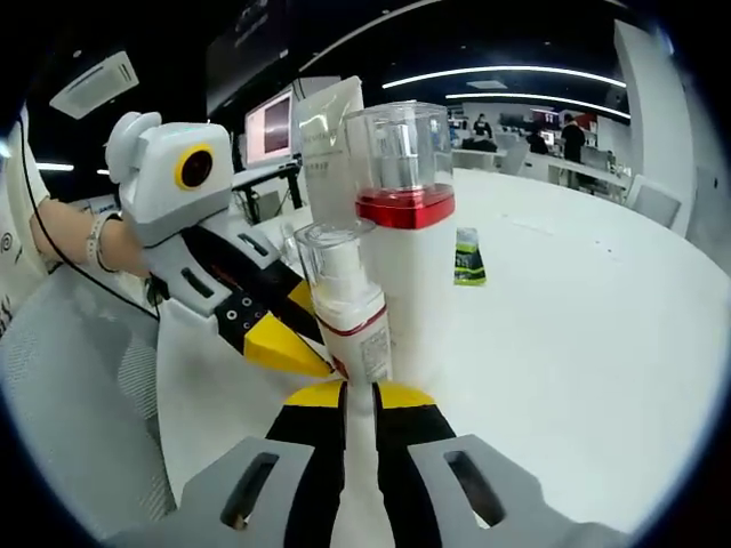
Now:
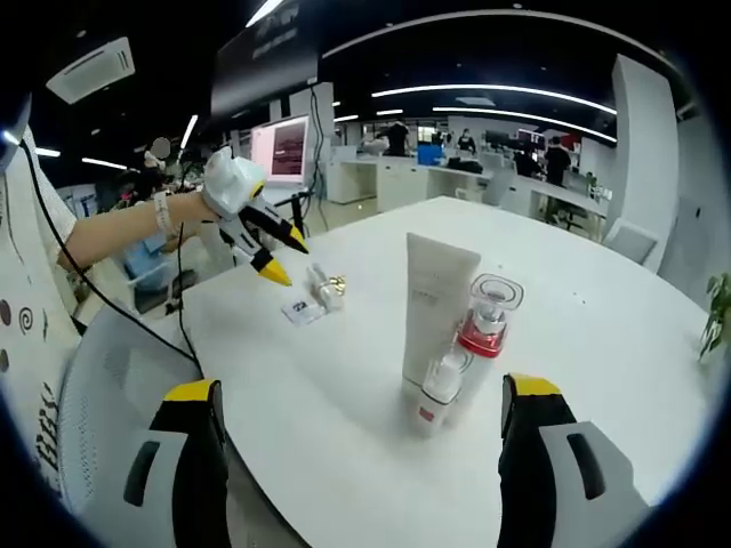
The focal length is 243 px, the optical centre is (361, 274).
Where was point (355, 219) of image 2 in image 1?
hidden
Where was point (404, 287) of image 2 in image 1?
hidden
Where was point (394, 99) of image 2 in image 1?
[406, 89]
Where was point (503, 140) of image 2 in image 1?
[518, 123]
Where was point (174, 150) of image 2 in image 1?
hidden
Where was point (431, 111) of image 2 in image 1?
[444, 99]
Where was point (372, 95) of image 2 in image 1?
[383, 86]
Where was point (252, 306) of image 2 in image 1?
hidden
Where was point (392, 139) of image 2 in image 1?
hidden
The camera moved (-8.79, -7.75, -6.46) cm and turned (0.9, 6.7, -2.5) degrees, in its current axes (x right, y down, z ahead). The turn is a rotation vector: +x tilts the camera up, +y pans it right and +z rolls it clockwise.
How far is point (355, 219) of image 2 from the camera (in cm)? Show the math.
In image 1: hidden, so can't triangulate
Estimated depth ≈ 306.2 cm
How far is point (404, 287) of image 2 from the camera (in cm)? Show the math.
In image 1: hidden, so can't triangulate
Estimated depth ≈ 45.5 cm
